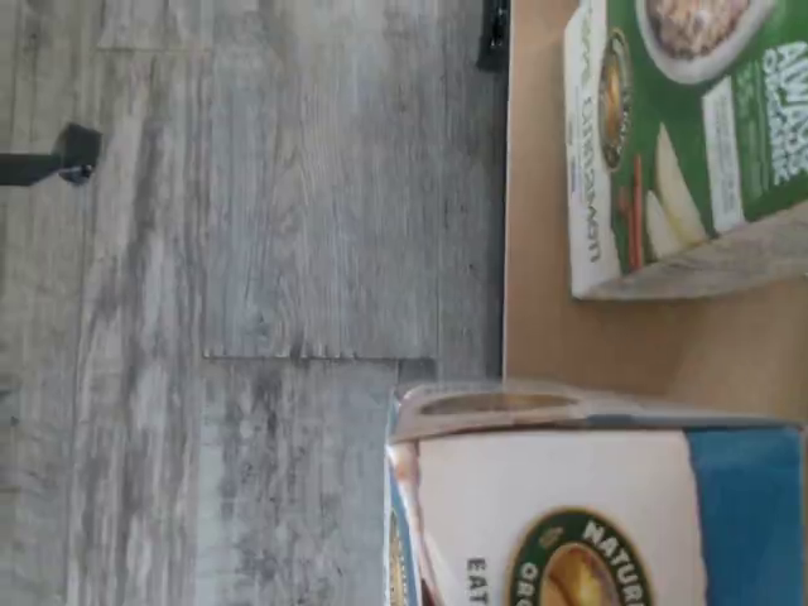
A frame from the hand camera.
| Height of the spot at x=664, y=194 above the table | 12 cm |
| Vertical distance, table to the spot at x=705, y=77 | 16 cm |
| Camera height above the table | 35 cm |
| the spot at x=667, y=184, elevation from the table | 13 cm |
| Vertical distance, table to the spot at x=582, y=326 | 0 cm |
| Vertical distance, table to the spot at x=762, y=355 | 0 cm |
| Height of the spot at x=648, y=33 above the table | 12 cm |
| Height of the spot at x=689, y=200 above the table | 14 cm |
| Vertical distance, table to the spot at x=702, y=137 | 15 cm |
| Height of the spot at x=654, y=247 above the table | 11 cm |
